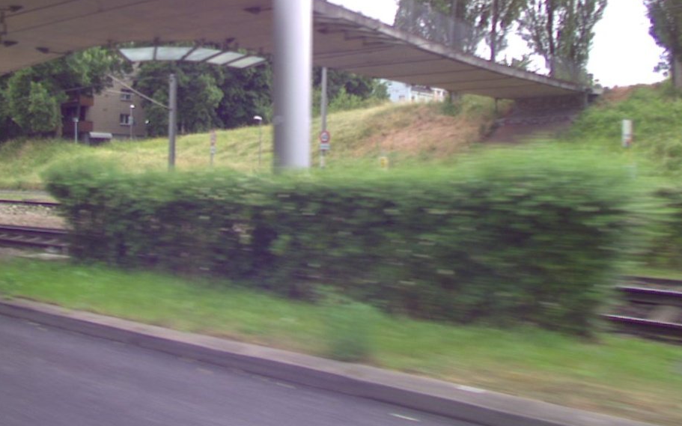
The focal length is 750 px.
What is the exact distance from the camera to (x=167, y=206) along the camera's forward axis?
8.67m

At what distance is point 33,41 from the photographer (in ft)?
69.0

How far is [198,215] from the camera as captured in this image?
8.49 m

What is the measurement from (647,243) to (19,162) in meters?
58.3

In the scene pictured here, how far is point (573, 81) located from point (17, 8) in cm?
3080

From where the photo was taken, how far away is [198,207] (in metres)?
8.29

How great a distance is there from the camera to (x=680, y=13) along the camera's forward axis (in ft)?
130

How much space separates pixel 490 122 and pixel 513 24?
24.4 ft

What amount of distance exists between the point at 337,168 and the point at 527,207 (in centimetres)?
219

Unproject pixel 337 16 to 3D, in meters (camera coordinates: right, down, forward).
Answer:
(-0.11, -4.56, 17.75)

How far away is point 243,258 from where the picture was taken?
8.49 meters

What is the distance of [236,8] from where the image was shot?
18159 millimetres

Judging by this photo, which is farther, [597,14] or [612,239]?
[597,14]

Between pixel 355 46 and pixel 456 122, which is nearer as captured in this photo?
pixel 355 46

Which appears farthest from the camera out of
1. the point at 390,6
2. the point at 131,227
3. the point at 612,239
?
the point at 390,6

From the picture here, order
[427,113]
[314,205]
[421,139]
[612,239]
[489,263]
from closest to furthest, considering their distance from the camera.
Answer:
[612,239], [489,263], [314,205], [421,139], [427,113]

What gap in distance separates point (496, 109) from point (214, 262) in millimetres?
38648

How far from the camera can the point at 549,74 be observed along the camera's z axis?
38.3 m

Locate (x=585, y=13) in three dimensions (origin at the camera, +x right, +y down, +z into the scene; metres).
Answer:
(18.44, -15.01, 59.86)

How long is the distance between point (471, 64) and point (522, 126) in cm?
1484

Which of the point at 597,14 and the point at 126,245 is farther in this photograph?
the point at 597,14

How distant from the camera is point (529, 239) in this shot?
635cm

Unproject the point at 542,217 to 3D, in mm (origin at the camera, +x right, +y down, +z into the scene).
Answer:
(1552, 20, 6206)
